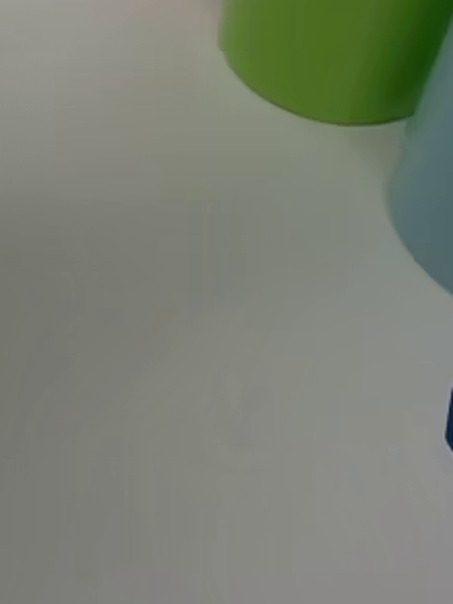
(1) At what distance from the camera does the spot at pixel (33, 596) appear?
[A] 0.553 m [B] 0.095 m [C] 0.308 m [D] 0.171 m
Solution: C
(2) does the spot at pixel (449, 511) exceed 0.16 m in distance from the camera
[A] Yes [B] No
Solution: A
(3) The spot at pixel (52, 70) and the spot at pixel (445, 456): which of them is farther from the lens?
[A] the spot at pixel (445, 456) [B] the spot at pixel (52, 70)
Solution: B
(4) Report the point-to-point distance between the spot at pixel (52, 70) and the spot at pixel (445, 456).
[A] 0.618 m [B] 0.220 m [C] 0.438 m [D] 0.311 m
Solution: D
(5) Looking at this photo, what's the depth of the spot at pixel (427, 64)?
[A] 0.470 m [B] 2.293 m [C] 0.797 m [D] 1.352 m
Solution: A
(6) What's the distance to the spot at pixel (96, 84) from the camera position?
[A] 0.816 m [B] 0.478 m
Solution: B
